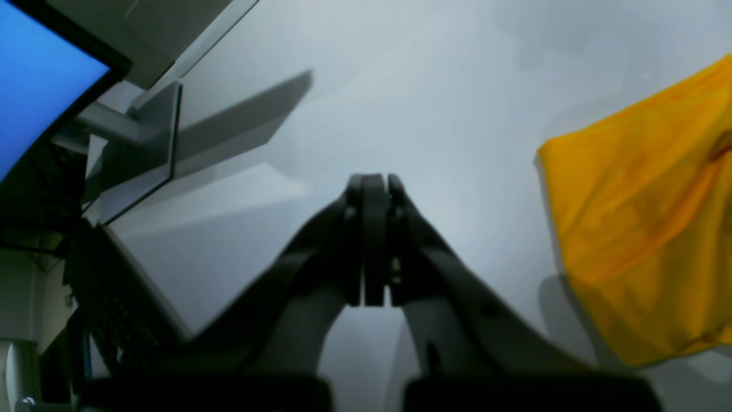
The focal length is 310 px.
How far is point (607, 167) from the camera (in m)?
0.202
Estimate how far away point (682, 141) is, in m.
0.186
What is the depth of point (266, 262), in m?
0.365
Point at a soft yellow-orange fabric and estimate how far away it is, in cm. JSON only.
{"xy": [639, 170], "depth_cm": 19.3}
